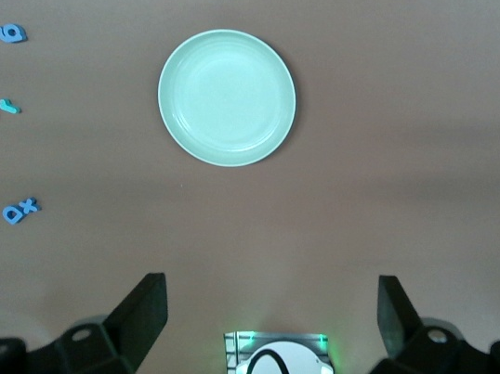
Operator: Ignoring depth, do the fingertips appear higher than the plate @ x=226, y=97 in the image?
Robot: Nope.
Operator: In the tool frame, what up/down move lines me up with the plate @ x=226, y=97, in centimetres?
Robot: You'd move 9.8 centimetres up.
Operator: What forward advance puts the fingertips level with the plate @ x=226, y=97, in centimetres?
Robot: Around 38.7 centimetres to go.
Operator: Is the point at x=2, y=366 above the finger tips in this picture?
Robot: Nope.
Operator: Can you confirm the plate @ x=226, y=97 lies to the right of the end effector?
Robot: Nope
